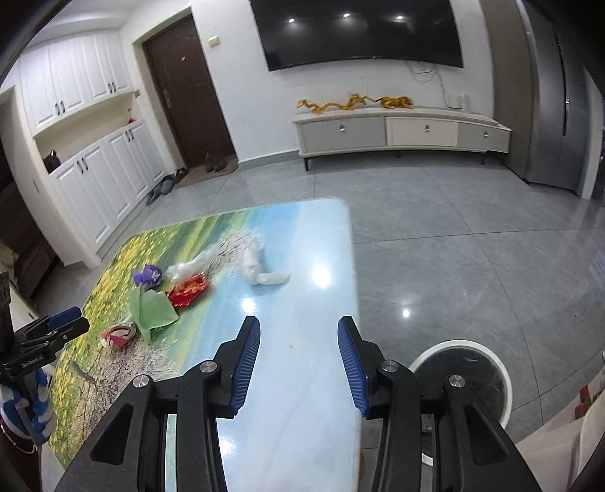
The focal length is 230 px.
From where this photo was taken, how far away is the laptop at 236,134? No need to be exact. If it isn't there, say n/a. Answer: n/a
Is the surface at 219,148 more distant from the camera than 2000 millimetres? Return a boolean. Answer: true
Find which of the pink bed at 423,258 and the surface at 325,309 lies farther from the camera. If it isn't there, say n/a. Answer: n/a
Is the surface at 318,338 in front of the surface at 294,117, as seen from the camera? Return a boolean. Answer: true
